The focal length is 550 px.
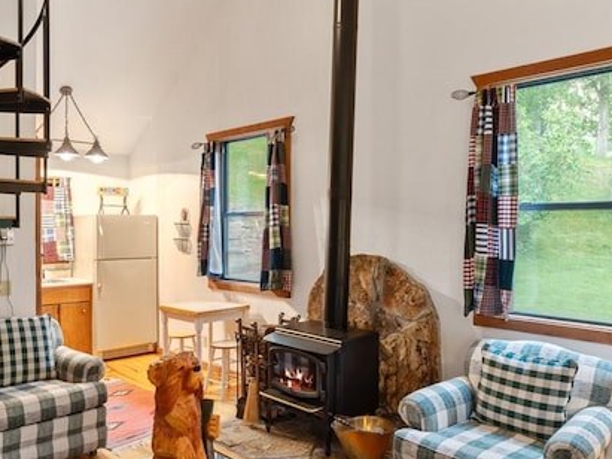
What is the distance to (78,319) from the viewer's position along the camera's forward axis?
212 inches

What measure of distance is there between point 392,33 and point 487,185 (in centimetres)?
132

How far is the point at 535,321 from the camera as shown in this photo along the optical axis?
125 inches

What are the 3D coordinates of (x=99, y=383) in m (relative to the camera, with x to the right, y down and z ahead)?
(-1.24, 0.92, 3.24)

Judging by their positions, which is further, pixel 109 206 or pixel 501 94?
pixel 109 206

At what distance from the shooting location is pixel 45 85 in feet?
9.24

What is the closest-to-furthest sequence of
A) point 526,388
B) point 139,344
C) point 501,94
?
point 526,388
point 501,94
point 139,344

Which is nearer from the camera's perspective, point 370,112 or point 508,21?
point 508,21

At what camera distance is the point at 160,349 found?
5.84 meters

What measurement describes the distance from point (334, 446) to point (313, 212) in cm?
178

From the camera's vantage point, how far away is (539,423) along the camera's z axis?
2651 mm

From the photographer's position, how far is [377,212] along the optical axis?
3922mm

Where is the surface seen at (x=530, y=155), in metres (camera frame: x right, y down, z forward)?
(1.29, -0.42, 3.25)

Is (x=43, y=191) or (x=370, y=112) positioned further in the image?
(x=370, y=112)

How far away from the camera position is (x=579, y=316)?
3.07m

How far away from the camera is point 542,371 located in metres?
2.68

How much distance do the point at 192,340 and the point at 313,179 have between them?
7.00ft

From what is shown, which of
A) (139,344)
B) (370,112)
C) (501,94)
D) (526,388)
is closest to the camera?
(526,388)

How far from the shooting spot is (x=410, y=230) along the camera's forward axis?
374cm

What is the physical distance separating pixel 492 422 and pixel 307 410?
1.09 m

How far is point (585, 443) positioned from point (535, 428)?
1.34 ft

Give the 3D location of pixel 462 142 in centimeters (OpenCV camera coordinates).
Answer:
(96, -54, 347)

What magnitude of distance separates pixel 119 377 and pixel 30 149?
279cm
